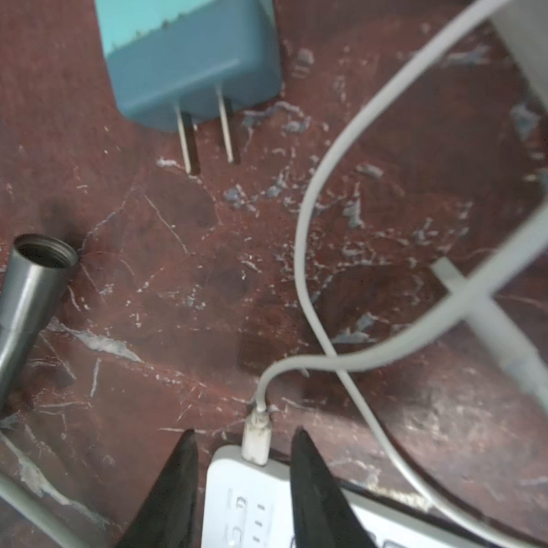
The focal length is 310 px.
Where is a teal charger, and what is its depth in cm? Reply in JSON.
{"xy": [191, 62], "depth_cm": 7.1}
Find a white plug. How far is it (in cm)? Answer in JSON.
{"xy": [255, 439], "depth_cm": 11.3}
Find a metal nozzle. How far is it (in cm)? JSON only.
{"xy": [20, 323], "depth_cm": 12.2}
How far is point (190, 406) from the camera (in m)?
0.127
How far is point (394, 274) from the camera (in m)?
0.089
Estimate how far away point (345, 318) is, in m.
0.097
